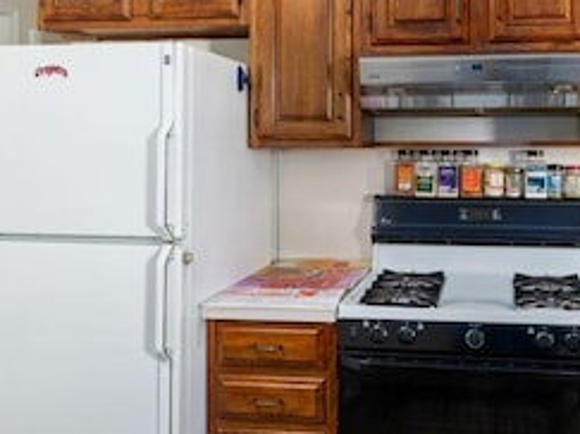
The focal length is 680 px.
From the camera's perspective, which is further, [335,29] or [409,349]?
[335,29]

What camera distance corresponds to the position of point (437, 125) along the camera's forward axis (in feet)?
8.33

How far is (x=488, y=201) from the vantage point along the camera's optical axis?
2.39 m

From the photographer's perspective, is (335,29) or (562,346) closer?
(562,346)

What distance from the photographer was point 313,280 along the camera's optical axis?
2409 millimetres

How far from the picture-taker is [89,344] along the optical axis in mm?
2123

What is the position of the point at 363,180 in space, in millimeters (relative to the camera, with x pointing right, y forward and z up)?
(307, 2674, 152)

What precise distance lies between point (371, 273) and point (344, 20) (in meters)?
0.92

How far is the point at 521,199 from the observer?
2381mm

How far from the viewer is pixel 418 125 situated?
2.56 meters

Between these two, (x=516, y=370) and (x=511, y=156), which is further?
(x=511, y=156)

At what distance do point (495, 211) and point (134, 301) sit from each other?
4.10 ft

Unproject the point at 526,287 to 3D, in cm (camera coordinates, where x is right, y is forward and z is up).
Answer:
(79, 218, -23)

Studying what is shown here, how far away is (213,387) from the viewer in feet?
7.20

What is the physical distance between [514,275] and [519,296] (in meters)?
0.33

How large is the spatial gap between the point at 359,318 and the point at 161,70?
92cm

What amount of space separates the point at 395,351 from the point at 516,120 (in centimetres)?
103

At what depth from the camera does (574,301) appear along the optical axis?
1.95 m

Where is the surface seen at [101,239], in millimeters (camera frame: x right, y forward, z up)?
(-528, 2097, -56)

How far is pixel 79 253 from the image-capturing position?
2105 mm

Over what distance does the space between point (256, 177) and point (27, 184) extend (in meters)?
0.77
